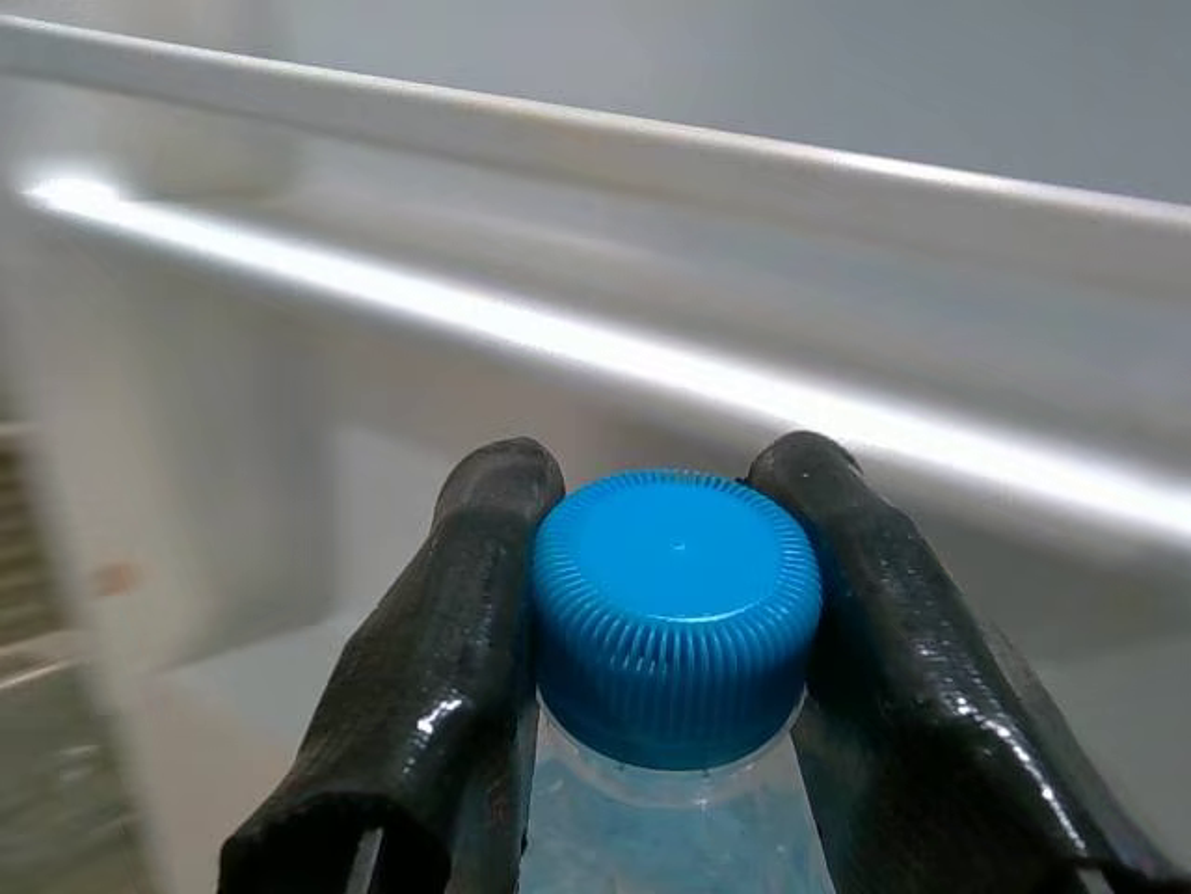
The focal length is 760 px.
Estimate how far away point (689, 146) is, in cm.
14.7
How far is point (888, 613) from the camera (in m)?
0.064
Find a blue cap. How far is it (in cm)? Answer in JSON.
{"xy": [676, 578], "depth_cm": 7.1}
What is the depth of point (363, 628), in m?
0.065
